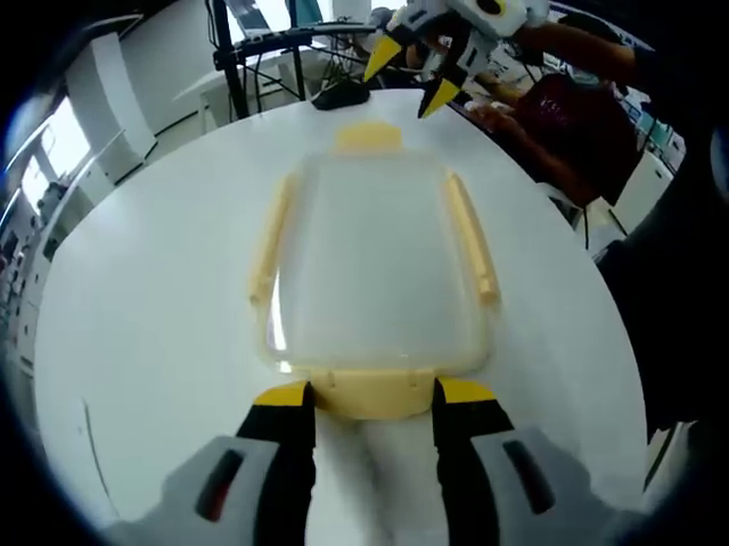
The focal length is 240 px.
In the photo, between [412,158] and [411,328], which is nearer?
[411,328]

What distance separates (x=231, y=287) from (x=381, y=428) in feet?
0.456

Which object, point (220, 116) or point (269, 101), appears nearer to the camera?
point (220, 116)

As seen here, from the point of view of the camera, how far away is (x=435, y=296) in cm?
14.9

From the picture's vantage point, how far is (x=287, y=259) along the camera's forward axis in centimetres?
16.7

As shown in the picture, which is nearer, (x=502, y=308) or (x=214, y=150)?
(x=502, y=308)

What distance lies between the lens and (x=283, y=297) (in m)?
0.152

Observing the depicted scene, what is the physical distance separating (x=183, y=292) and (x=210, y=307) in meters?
0.037

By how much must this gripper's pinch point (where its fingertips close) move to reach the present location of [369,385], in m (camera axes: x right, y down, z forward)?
(0.003, 0.006, -0.013)

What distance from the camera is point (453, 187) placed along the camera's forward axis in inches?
7.41

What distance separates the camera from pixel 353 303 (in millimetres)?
149

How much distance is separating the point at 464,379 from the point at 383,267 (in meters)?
0.089

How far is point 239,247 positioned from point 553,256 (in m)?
0.265

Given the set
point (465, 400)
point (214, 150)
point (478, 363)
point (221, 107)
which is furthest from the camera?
point (221, 107)

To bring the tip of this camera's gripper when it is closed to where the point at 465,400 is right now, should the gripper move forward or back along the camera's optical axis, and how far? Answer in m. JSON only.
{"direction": "back", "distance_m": 0.043}

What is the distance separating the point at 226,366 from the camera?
0.419ft

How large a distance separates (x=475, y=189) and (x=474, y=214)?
1.52 inches

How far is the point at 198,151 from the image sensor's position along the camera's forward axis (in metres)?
0.284

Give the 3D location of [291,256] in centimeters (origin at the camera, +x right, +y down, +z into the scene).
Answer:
(-5.7, -1.1, 16.8)

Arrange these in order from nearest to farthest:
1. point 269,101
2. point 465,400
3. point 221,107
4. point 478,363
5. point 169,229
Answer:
point 465,400 → point 478,363 → point 169,229 → point 221,107 → point 269,101

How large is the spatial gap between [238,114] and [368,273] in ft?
2.100

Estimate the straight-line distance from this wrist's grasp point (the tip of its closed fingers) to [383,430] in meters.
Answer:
0.040

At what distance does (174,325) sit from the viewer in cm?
14.0

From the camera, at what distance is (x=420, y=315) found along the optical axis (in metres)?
0.143

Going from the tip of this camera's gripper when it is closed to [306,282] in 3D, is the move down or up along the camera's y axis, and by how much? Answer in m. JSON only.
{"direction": "up", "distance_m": 0.043}

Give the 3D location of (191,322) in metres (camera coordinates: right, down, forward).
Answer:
(-0.134, 0.038, 0.143)

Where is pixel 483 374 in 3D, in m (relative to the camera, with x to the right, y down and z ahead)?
(0.069, 0.062, 0.123)
